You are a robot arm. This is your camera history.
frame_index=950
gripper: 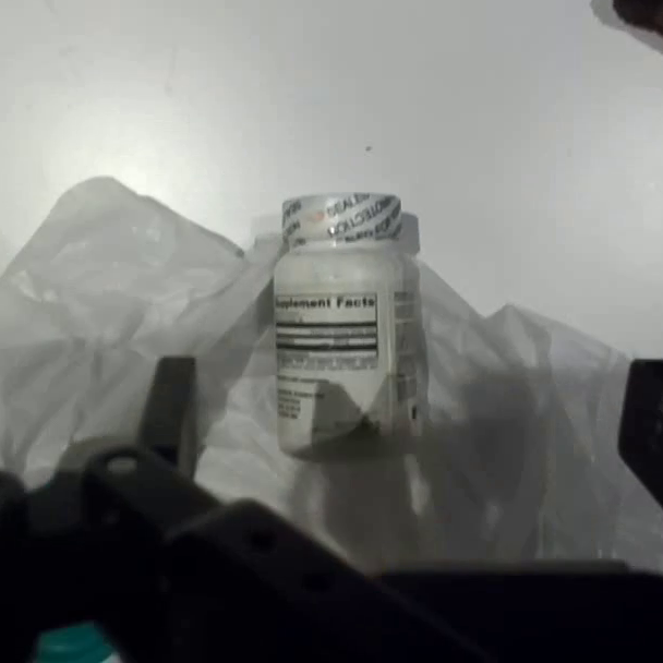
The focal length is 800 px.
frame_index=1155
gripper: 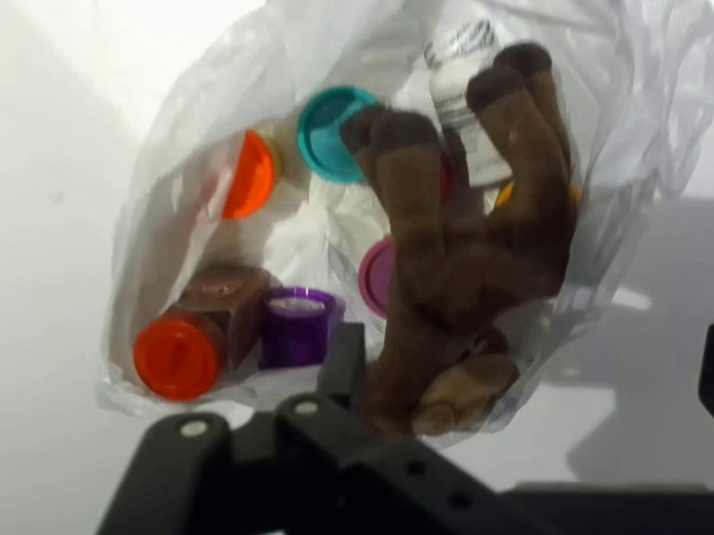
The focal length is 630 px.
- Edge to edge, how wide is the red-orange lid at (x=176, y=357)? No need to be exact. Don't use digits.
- four centimetres
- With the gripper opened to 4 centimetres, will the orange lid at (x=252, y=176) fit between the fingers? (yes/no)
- yes
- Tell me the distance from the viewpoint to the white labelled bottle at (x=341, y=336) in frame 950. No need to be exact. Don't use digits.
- twenty-four centimetres
